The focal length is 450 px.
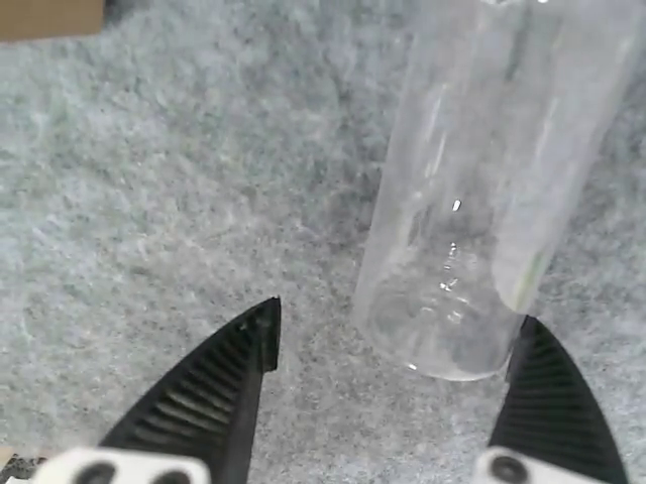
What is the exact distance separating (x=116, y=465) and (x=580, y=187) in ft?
0.424

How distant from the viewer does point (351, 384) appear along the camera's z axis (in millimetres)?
163

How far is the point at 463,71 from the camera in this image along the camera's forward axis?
0.117 metres

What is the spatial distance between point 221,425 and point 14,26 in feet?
0.307

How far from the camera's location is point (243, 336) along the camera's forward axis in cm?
11.6

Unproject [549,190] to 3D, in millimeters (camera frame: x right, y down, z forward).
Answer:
(61, -15, 129)

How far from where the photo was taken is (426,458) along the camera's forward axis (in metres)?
0.178

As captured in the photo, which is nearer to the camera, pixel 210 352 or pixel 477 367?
pixel 210 352

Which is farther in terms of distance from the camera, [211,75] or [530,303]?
[530,303]

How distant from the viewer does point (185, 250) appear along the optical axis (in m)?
0.142

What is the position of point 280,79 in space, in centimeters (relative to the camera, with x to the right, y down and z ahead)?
(-1.4, -4.3, 12.0)

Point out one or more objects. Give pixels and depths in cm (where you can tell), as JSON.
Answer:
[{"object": "bare clear bottle", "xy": [485, 202]}, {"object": "box", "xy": [49, 15], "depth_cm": 10.1}]

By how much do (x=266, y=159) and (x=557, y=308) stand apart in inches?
4.04

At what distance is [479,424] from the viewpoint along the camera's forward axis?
0.170 m

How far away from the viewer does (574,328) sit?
150mm

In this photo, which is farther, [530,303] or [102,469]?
[530,303]

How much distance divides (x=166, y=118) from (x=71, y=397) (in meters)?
0.113

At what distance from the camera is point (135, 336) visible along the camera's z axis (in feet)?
0.515
